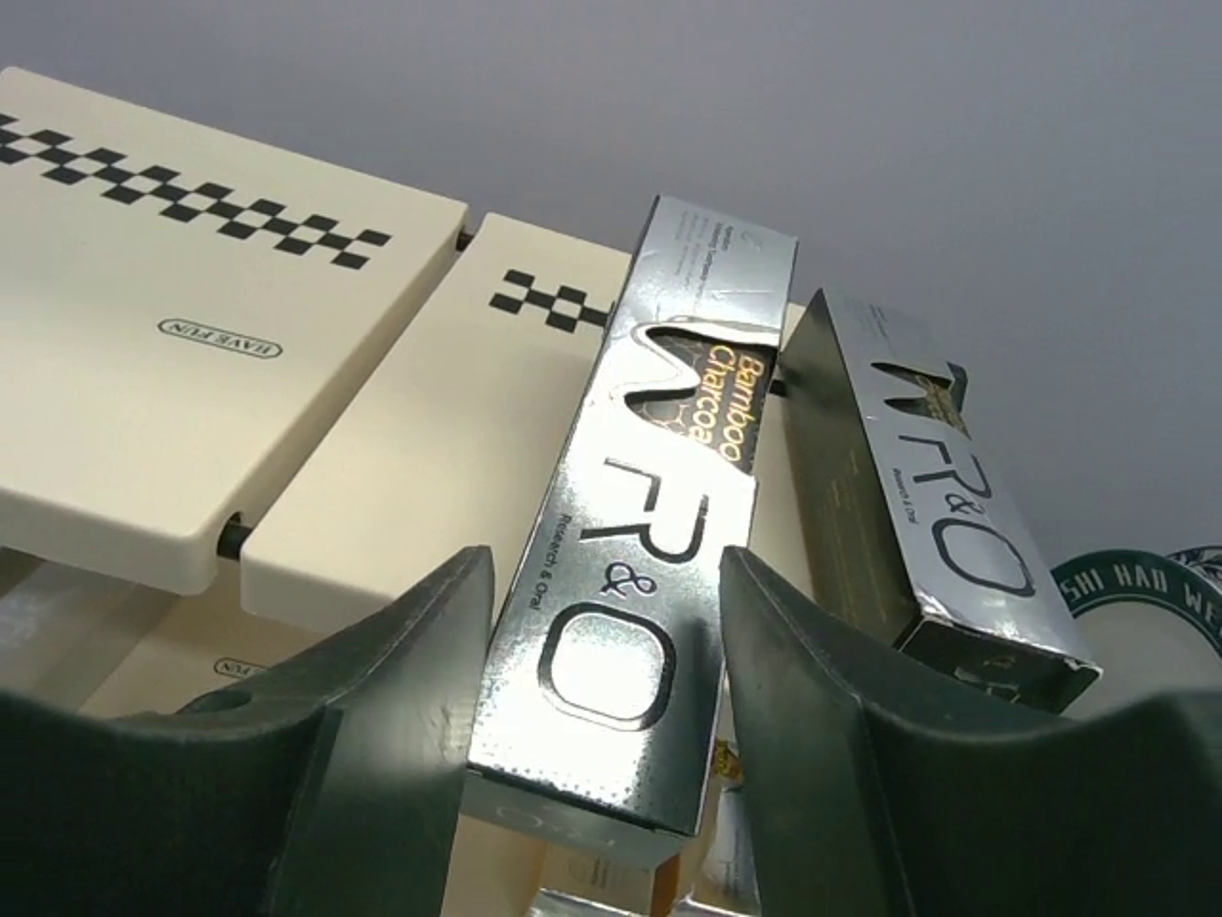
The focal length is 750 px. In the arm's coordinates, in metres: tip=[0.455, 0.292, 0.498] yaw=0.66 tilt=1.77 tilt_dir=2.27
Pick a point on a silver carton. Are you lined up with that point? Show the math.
Silver carton: pixel (596, 721)
Going straight down, the gripper lands at: (600, 577)
Error right in the picture ≈ 0.002 m
Error up in the picture ≈ -0.029 m
Picture right, in the arm's axes = (cos(yaw), sin(yaw)) = (cos(0.66), sin(0.66)) = (0.790, 0.613)
Picture up, in the arm's axes = (-sin(yaw), cos(yaw)) = (-0.613, 0.790)
Move = error right · picture right + error up · picture up = 0.002 · (0.790, 0.613) + (-0.029) · (-0.613, 0.790) = (0.019, -0.022) m
Target = tip + move = (0.455, 0.292) + (0.019, -0.022) = (0.474, 0.270) m
Distance to move = √(0.019² + (-0.022)²) = 0.029 m
Lined up (within 0.02 m)? 0.029 ≥ 0.02, so no
